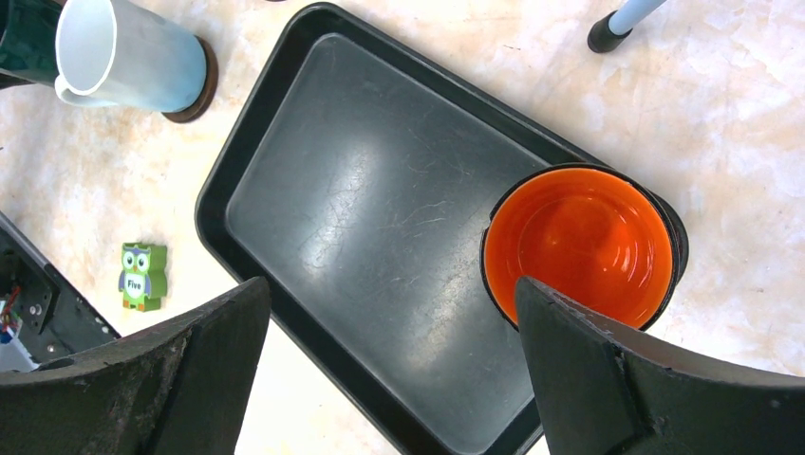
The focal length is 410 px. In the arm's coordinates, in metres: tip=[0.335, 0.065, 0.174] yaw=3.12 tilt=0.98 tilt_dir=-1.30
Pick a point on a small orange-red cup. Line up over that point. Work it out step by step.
Small orange-red cup: pixel (582, 232)
Spot straight below the gripper: (483, 270)
Error right in the image ≈ 0.065 m
Error up in the image ≈ 0.026 m
Image right, in the arm's axes = (cos(yaw), sin(yaw)) = (cos(3.12), sin(3.12)) = (-1.000, 0.022)
Image up, in the arm's axes = (-sin(yaw), cos(yaw)) = (-0.022, -1.000)
Move = error right × image right + error up × image up = 0.065 × (-1.000, 0.022) + 0.026 × (-0.022, -1.000) = (-0.066, -0.025) m
Goal = tip + move = (0.335, 0.065) + (-0.066, -0.025) = (0.269, 0.040) m
Distance to move = √((-0.066)² + (-0.025)²) = 0.071 m
Lined up before moving (within 0.02 m)? 0.071 ≥ 0.02, so no
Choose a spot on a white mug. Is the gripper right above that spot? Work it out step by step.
White mug: pixel (129, 57)
Spot straight below the gripper: (483, 270)
Error right in the image ≈ -0.271 m
Error up in the image ≈ 0.170 m
Image right, in the arm's axes = (cos(yaw), sin(yaw)) = (cos(3.12), sin(3.12)) = (-1.000, 0.022)
Image up, in the arm's axes = (-sin(yaw), cos(yaw)) = (-0.022, -1.000)
Move = error right × image right + error up × image up = -0.271 × (-1.000, 0.022) + 0.170 × (-0.022, -1.000) = (0.267, -0.176) m
Goal = tip + move = (0.335, 0.065) + (0.267, -0.176) = (0.602, -0.111) m
Distance to move = √(0.267² + (-0.176)²) = 0.320 m
Lined up (within 0.02 m)? 0.320 ≥ 0.02, so no
